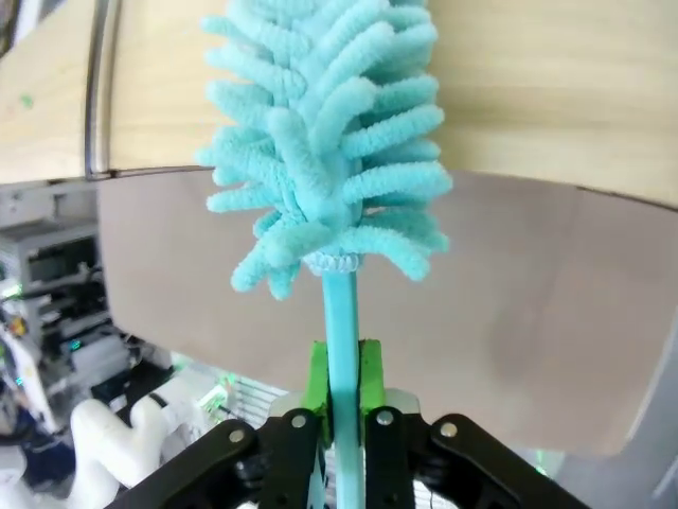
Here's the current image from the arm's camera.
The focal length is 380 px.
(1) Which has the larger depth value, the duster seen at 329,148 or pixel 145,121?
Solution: pixel 145,121
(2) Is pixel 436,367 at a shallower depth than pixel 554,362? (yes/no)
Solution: no
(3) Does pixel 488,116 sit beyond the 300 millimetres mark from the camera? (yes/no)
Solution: no
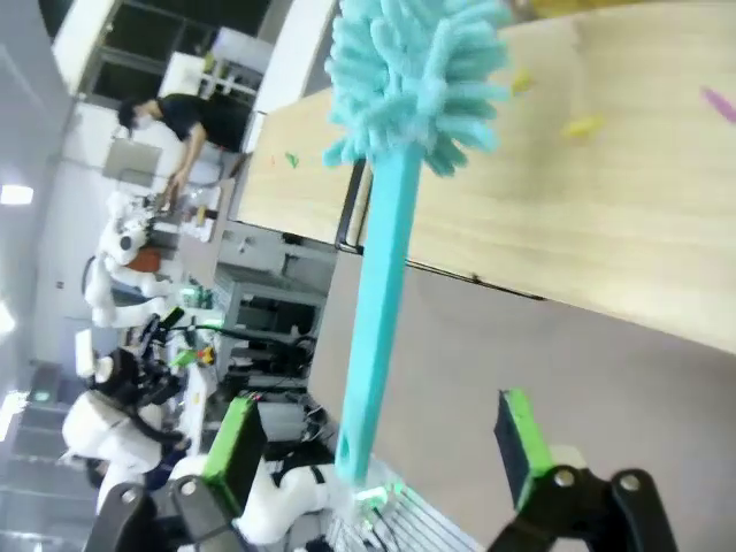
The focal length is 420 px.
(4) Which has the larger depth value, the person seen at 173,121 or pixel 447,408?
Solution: the person seen at 173,121
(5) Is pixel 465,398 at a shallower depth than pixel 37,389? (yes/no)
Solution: yes
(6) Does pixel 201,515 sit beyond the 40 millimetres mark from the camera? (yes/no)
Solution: yes
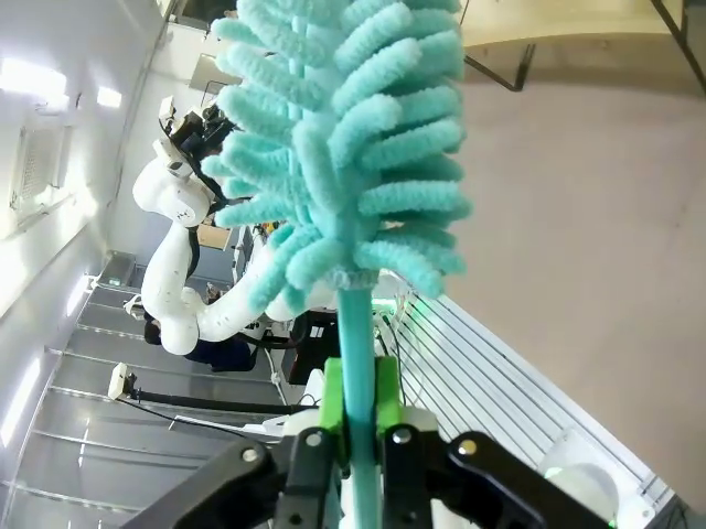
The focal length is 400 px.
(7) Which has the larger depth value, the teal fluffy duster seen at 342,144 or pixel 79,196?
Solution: pixel 79,196
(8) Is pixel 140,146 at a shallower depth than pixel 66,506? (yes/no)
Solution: no
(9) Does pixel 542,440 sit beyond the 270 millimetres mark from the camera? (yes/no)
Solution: yes
